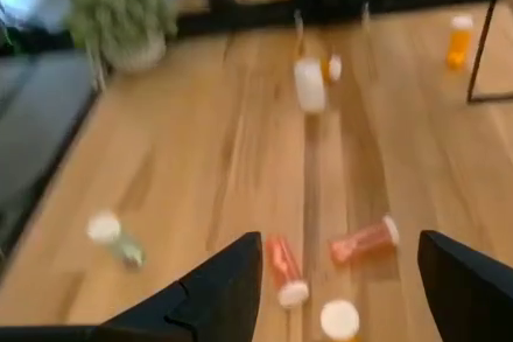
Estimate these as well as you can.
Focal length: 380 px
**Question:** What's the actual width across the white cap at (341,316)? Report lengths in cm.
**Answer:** Approx. 2.6 cm.

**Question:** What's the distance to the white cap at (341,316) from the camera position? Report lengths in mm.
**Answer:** Approx. 258 mm.

